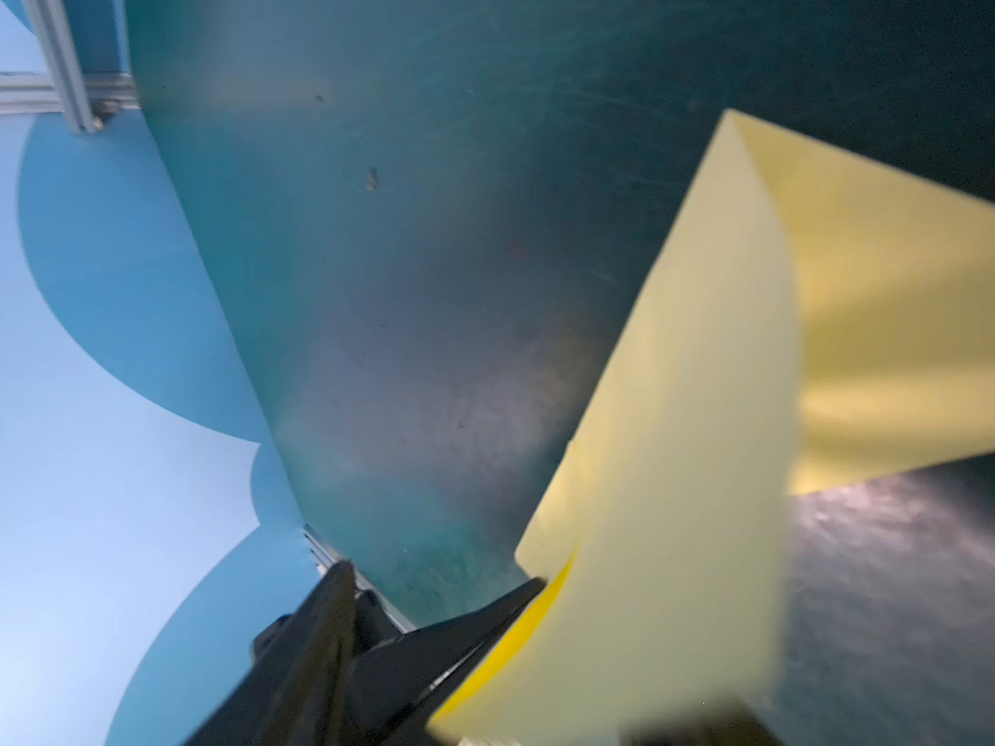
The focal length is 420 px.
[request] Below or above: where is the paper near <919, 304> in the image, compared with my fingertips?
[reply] Above.
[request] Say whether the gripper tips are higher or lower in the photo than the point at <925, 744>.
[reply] Higher.
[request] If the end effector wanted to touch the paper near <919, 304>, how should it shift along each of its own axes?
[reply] Right: 8.3 cm, up: 6.0 cm and forward: 0.8 cm.
